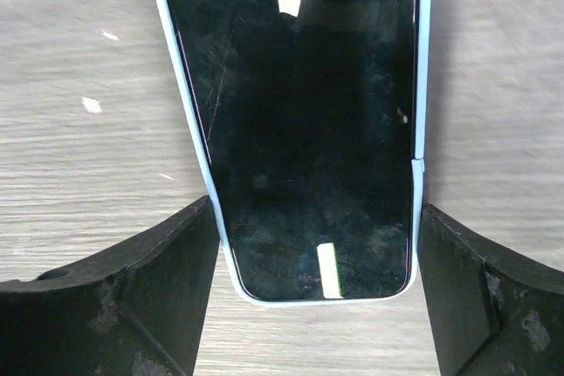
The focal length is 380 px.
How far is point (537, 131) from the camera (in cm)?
13.0
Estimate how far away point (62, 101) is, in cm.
14.0
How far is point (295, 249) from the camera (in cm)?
14.7
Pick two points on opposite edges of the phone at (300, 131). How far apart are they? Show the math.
Actual size ~ 7.8 cm
Edges: (191, 131), (424, 131)
Apparent size = 424 - 191 = 233 px
